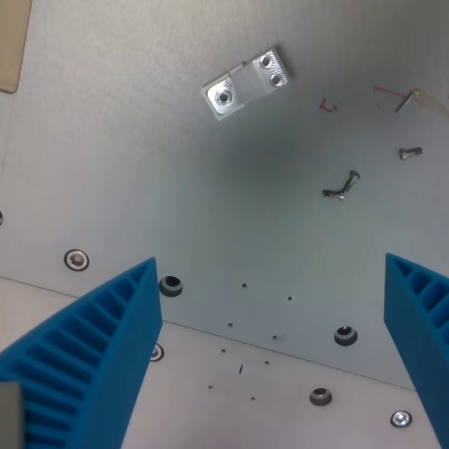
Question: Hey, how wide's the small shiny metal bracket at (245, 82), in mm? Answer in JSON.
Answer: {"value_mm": 22}

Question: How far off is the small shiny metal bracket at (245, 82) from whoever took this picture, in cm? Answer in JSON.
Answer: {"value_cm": 33.7}

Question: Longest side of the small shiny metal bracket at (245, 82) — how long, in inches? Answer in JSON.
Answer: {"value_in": 2.0}

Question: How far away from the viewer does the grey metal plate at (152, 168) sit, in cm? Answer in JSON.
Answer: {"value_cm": 38.5}

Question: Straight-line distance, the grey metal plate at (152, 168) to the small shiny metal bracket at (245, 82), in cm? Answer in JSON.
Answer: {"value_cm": 9.2}

